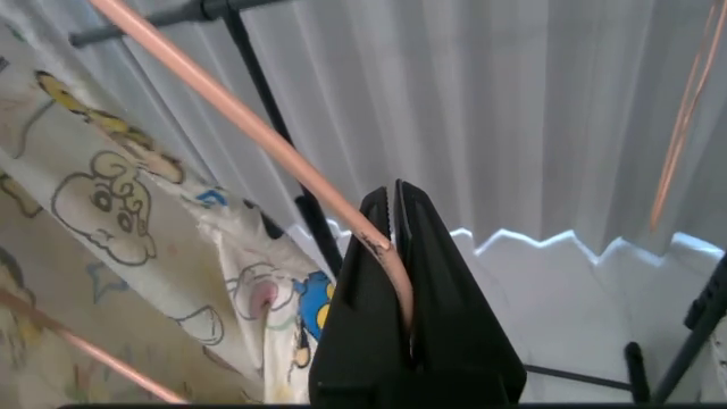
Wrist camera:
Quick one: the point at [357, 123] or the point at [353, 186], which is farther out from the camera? point at [353, 186]
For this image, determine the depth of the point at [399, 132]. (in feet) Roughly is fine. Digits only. 4
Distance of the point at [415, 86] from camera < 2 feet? no
